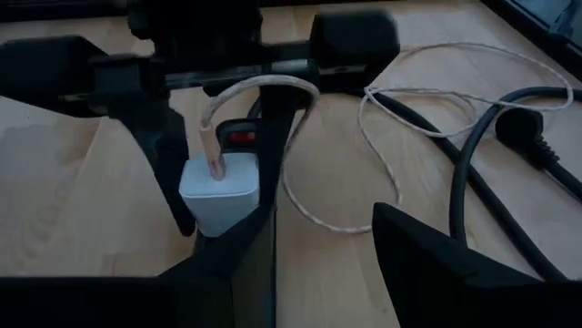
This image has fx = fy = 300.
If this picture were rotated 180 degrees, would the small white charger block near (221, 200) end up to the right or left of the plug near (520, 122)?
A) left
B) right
B)
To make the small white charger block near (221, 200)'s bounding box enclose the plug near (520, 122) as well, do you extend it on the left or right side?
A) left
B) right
B)
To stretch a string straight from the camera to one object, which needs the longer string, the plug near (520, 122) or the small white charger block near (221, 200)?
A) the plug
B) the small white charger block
A)
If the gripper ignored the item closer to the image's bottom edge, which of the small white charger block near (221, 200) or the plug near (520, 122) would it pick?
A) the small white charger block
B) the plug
B)
